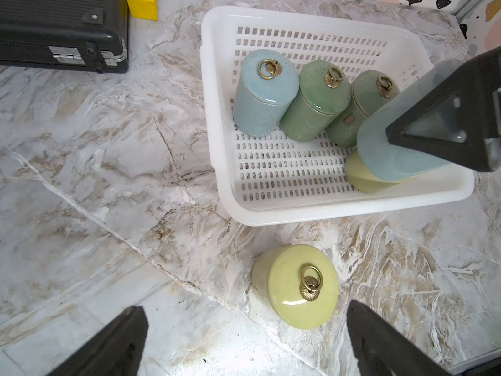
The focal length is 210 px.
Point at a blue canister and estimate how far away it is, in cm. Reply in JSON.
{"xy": [268, 82], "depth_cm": 25.7}
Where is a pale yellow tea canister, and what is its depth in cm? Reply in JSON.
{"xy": [293, 277], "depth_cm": 21.2}
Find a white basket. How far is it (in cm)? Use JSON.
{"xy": [282, 182], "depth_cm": 33.4}
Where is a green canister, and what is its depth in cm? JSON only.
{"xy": [322, 99], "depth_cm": 27.5}
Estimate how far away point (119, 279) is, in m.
0.260
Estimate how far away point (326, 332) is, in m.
0.295
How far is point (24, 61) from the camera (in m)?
0.288
